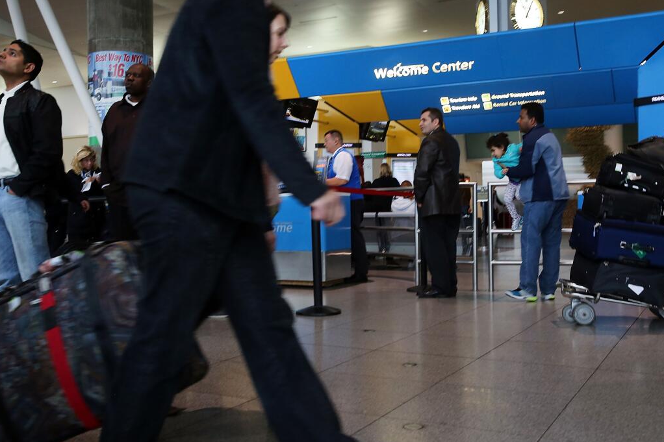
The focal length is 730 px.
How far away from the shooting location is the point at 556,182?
6.17m

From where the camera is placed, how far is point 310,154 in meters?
20.4

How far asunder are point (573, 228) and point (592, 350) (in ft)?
4.43

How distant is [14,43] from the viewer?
11.8 feet

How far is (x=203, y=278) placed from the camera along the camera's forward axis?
1.74 metres

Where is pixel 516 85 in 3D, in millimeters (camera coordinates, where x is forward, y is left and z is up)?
(9905, -2520, 1858)

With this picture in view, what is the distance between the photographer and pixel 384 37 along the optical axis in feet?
62.2

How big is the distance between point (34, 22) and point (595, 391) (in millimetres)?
17550

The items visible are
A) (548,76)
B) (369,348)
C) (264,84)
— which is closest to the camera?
(264,84)

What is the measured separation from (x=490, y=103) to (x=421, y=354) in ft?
23.2

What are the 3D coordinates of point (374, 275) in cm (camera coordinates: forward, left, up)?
(924, -54, -69)

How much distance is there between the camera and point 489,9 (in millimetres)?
11786

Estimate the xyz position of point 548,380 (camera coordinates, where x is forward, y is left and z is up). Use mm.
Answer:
(3326, -984, -728)

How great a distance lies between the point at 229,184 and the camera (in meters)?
1.73

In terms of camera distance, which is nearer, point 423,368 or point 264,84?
point 264,84

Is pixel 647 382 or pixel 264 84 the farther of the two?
pixel 647 382

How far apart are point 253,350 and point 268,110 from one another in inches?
23.4

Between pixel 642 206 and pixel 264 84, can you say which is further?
pixel 642 206

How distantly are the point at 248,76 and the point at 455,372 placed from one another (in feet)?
7.47

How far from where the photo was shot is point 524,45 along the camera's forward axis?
31.2 ft

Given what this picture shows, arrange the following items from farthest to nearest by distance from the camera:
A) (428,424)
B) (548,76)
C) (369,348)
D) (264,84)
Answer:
(548,76) → (369,348) → (428,424) → (264,84)

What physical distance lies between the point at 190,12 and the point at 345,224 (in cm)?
633

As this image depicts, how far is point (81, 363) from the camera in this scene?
2091 mm
